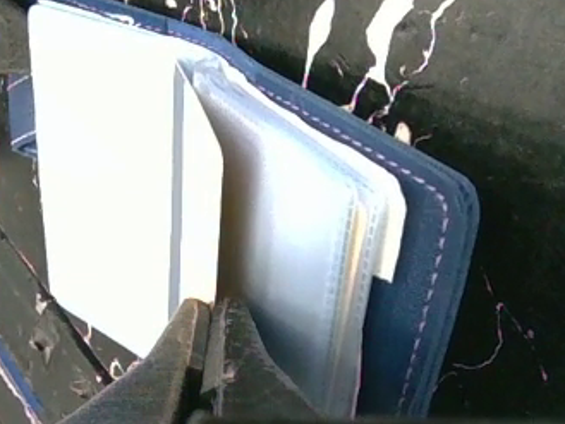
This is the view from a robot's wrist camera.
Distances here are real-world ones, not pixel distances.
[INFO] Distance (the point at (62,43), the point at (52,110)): 2.2 centimetres
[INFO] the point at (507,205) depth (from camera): 12.3 centimetres
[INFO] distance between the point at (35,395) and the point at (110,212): 16.8 centimetres
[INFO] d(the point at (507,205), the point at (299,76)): 5.1 centimetres
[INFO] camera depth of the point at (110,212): 19.5 centimetres
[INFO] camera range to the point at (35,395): 32.6 centimetres
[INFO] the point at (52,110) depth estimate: 20.2 centimetres
